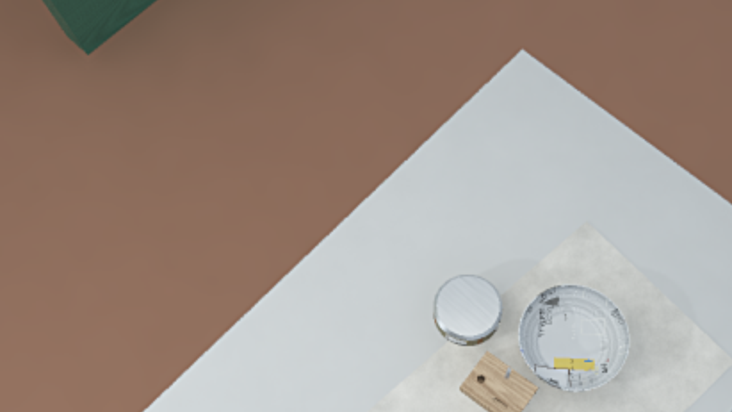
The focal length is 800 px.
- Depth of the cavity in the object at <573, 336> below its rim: 32 mm
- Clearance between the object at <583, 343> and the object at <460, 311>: 23 mm
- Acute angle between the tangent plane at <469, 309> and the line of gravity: 90 deg
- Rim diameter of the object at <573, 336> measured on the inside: 130 mm
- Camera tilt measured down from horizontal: 64 deg
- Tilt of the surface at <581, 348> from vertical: 90 deg
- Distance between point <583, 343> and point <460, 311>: 159 mm
